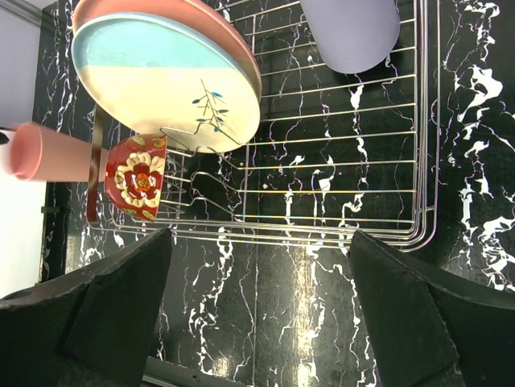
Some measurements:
A vertical line starts at the photo's centre and slides sideways. To cross the pink cup before reaching a side edge, which way should it slide, left or right?
Answer: Left
Tapping the pink cup on its left edge sends it which way, away from the centre or toward the centre of the image?
Answer: Toward the centre
If arms enter from the left and right edges of the photo and the nearer arm always does the grasp, should the right arm take the blue-and-cream plate at pixel (156, 74)?
Answer: No
